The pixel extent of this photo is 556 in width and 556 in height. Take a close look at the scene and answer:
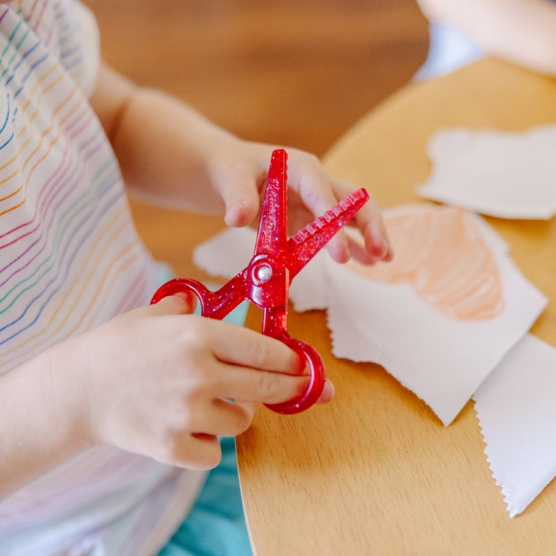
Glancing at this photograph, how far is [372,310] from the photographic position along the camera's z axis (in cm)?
48

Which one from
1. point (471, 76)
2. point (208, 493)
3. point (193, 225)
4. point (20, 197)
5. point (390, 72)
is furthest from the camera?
point (390, 72)

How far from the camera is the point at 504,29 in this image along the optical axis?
70 cm

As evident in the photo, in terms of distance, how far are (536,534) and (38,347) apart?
36 cm

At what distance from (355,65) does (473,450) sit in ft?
4.60

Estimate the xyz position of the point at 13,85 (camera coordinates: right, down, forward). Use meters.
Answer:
(-0.20, -0.14, 0.47)

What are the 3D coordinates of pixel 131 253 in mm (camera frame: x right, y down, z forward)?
(-136, -23, 587)

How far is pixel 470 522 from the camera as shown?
359 mm

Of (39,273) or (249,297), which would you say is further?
(39,273)

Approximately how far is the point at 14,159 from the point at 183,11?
1485mm

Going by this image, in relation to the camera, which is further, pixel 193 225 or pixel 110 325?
pixel 193 225

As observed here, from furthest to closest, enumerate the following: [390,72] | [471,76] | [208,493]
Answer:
[390,72]
[471,76]
[208,493]

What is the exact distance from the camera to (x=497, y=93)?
661mm

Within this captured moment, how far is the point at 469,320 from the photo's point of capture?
467mm

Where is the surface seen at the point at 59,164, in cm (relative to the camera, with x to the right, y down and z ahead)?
(-17, -9, 50)

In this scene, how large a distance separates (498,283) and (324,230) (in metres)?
0.18

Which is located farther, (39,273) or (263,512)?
(39,273)

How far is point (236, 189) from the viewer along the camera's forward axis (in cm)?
45

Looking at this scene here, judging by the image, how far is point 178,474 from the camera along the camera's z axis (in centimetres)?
54

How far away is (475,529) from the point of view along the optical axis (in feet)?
1.17

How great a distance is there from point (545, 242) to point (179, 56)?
1.36 m

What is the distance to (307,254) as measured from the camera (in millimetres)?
374

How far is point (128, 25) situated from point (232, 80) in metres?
0.38
